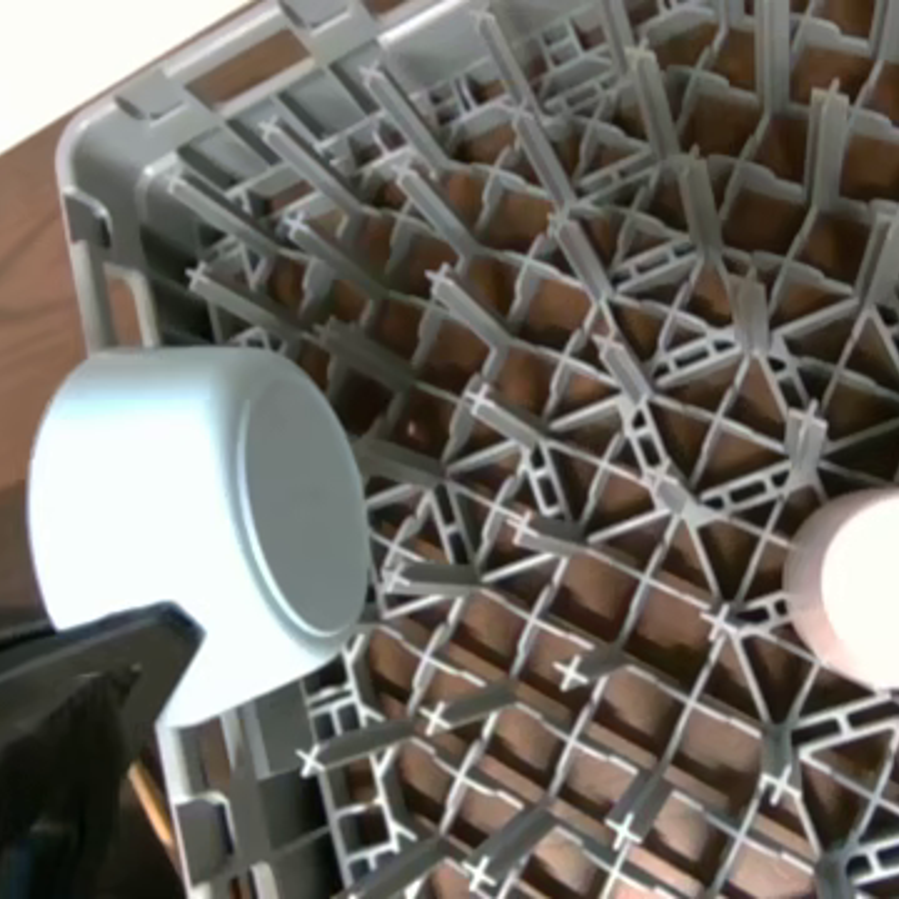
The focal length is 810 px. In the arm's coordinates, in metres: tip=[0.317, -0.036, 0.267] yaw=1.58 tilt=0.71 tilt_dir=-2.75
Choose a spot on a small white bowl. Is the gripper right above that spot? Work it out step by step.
Small white bowl: at (193, 470)
Going straight down, the gripper lands at: (713, 660)
Offset right in the image ≈ -0.106 m
Offset up in the image ≈ 0.050 m
Image right, in the arm's axes = (cos(yaw), sin(yaw)) = (cos(1.58), sin(1.58)) = (-0.009, 1.000)
Image up, in the arm's axes = (-sin(yaw), cos(yaw)) = (-1.000, -0.009)
Move = offset right × image right + offset up × image up = -0.106 × (-0.009, 1.000) + 0.050 × (-1.000, -0.009) = (-0.049, -0.106) m
Target = tip + move = (0.317, -0.036) + (-0.049, -0.106) = (0.268, -0.142) m
Distance to move = √((-0.049)² + (-0.106)²) = 0.117 m
Lined up (within 0.02 m)? 0.117 ≥ 0.02, so no
